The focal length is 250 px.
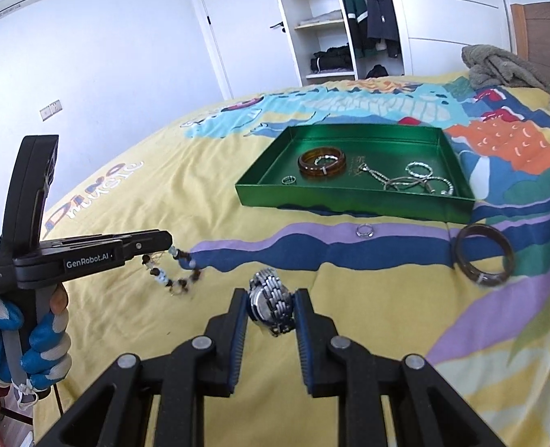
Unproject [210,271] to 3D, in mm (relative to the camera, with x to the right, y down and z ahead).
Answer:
(-72, 54, 268)

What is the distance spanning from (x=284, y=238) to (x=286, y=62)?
2.234 m

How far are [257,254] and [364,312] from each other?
0.128 m

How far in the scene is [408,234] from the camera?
236mm

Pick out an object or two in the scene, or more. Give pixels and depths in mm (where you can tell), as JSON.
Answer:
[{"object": "silver ring", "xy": [365, 231]}, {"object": "bead bracelet", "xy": [172, 273]}, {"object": "small ring", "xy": [288, 179]}, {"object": "chain", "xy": [374, 173]}, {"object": "brown bangle", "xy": [322, 163]}, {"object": "silver watch", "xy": [271, 306], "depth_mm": 112}]

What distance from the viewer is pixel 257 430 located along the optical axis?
0.426 feet

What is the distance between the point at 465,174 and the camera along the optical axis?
0.263 m

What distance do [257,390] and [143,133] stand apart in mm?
2128

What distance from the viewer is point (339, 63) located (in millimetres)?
1411

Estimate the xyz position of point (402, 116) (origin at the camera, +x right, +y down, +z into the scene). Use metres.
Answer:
(0.271, -0.228, 0.446)

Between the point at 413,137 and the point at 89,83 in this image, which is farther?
the point at 89,83

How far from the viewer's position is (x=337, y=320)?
0.187 m

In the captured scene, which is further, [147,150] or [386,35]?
[386,35]

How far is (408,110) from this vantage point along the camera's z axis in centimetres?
49.7

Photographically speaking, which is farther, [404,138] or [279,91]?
[279,91]

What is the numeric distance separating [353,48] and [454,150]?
1.380 m

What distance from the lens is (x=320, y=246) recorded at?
256mm

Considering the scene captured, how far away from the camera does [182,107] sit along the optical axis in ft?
6.743
